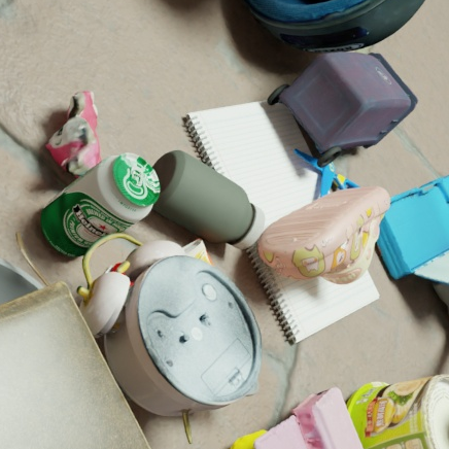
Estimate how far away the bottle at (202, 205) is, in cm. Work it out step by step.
Opposite edges: (153, 165), (263, 229)
Actual size across the view ≈ 11.5 cm
Apparent size = √((263 − 153)² + (229 − 165)²) = 127 px
Focal length ≈ 940 px
Distance from the camera = focal length × actual size / apparent size = 940 × 11.5 / 127 = 85.1 cm
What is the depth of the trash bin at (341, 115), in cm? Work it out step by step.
Opposite edges: (312, 155), (401, 79)
Actual size across the view ≈ 12.8 cm
Apparent size = √((401 − 312)² + (155 − 79)²) = 117 px
Distance from the camera = focal length × actual size / apparent size = 940 × 12.8 / 117 = 102.8 cm
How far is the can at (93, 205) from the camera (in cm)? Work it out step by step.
Opposite edges: (48, 243), (153, 168)
Actual size across the view ≈ 10.0 cm
Apparent size = √((153 − 48)² + (243 − 168)²) = 129 px
Distance from the camera = focal length × actual size / apparent size = 940 × 10.0 / 129 = 72.9 cm
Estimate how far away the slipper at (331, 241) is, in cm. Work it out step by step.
Opposite edges: (260, 235), (379, 235)
Actual size across the view ≈ 11.7 cm
Apparent size = 379 − 260 = 119 px
Distance from the camera = focal length × actual size / apparent size = 940 × 11.7 / 119 = 92.4 cm
